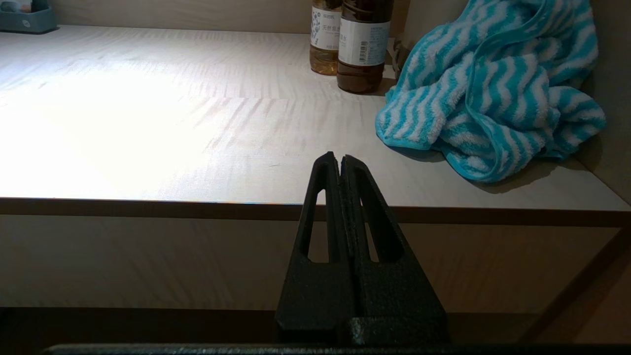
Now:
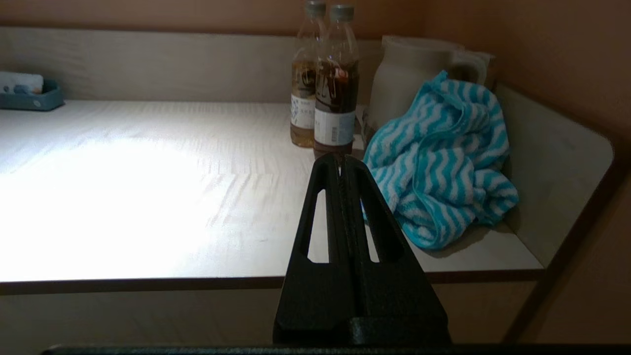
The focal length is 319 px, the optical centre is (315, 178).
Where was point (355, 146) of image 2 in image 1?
[385, 75]
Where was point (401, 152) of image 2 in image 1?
[449, 66]
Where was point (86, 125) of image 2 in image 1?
[80, 48]
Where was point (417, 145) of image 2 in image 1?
[472, 54]
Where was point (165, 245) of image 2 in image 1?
[156, 166]
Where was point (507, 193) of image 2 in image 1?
[590, 115]
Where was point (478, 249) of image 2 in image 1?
[544, 186]
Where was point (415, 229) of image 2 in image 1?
[463, 159]
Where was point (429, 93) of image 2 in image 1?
out of view
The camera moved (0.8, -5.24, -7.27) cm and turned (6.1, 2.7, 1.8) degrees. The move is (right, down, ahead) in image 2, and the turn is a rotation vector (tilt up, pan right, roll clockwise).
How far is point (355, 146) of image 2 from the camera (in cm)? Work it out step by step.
In image 1: (385, 75)
Lens distortion: small
Corrected for the turn = (385, 75) rotated by (-6.1, -2.7, -1.8) degrees = (365, 110)
Shift in y = 110 - 146 = -36 px
Pixels from centre = 110 - 178 = -68 px
Depth = (focal length * move down - pixels from centre * move ahead) / shift = (319 * (-5.24) - (-68) * (-7.27)) / (-36) = (-1671.56 - 494.36) / (-36) = -2165.92 / (-36) = 60.2 cm
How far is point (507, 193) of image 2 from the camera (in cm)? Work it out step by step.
In image 1: (590, 115)
Lens distortion: small
Corrected for the turn = (590, 115) rotated by (-6.1, -2.7, -1.8) degrees = (559, 144)
Shift in x = 559 - 507 = 52 px
Pixels from centre = 559 - 315 = 244 px
Depth = (focal length * move right - pixels from centre * move ahead) / shift = (319 * 0.8 - 244 * (-7.27)) / 52 = (255.2 - (-1773.88)) / 52 = 2029.08 / 52 = 39.0 cm
